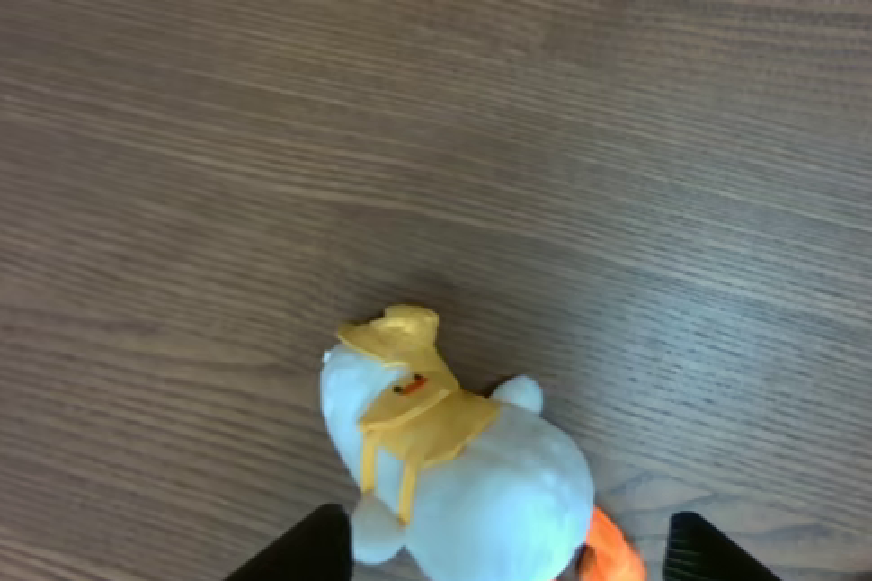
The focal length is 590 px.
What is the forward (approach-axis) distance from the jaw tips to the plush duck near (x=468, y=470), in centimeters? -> 8.9
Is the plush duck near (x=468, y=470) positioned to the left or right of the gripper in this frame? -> left
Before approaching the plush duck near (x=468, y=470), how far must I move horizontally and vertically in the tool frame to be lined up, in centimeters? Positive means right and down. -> -1.5, 6.2
